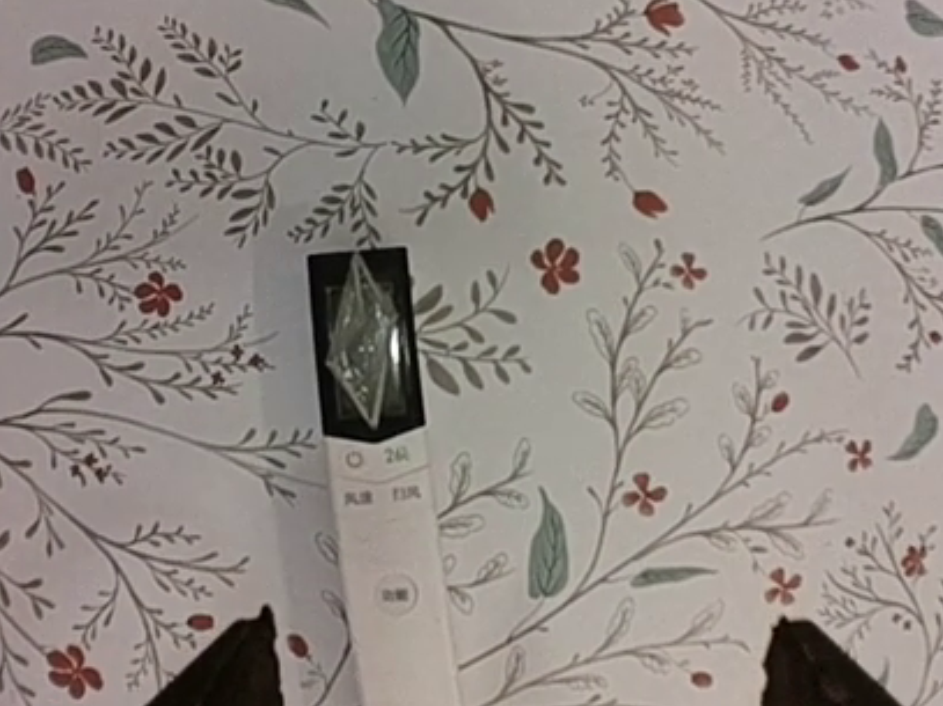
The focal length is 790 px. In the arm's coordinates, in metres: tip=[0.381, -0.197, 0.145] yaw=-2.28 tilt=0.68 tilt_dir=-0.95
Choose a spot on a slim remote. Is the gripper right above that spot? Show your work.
Slim remote: at (385, 526)
Going straight down, the gripper lands at: (444, 539)
Offset right in the image: about -0.016 m
Offset up in the image: about 0.005 m
Image right, in the arm's axes = (cos(yaw), sin(yaw)) = (cos(-2.28), sin(-2.28)) = (-0.651, -0.759)
Image up, in the arm's axes = (-sin(yaw), cos(yaw)) = (0.759, -0.651)
Move = offset right * image right + offset up * image up = -0.016 * (-0.651, -0.759) + 0.005 * (0.759, -0.651) = (0.014, 0.009) m
New position = tip + move = (0.381, -0.197) + (0.014, 0.009) = (0.395, -0.188) m
Distance to move = sqrt(0.014^2 + 0.009^2) = 0.017 m
Lined up (within 0.02 m)? 0.017 < 0.02, so yes
